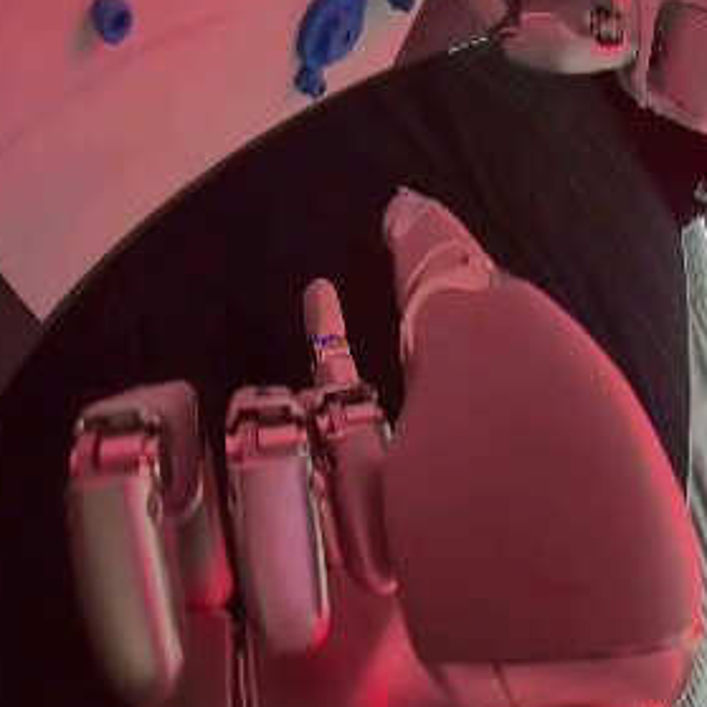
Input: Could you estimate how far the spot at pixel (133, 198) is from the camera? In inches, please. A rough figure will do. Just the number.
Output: 8
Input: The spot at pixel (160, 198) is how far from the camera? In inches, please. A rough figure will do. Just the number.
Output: 9
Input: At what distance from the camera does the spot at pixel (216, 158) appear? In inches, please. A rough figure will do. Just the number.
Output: 9
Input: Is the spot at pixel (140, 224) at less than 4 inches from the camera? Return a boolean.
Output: False
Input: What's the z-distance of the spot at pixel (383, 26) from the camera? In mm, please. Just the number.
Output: 270
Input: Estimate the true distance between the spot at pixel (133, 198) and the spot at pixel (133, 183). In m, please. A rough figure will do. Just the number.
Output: 0.01
